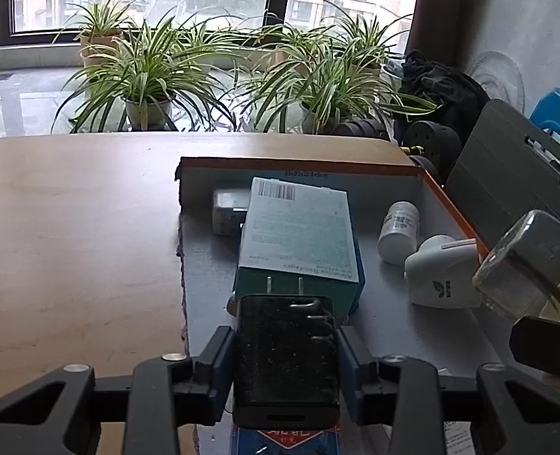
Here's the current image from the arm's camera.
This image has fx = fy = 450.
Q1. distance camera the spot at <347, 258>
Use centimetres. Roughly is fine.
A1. 26 cm

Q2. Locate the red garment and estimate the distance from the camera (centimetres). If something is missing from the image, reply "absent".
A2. absent

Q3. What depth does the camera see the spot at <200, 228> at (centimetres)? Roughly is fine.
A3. 36 cm

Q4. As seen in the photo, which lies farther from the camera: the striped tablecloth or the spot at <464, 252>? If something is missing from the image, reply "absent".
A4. absent

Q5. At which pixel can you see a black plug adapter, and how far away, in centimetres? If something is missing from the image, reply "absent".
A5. <286, 353>, 13 cm

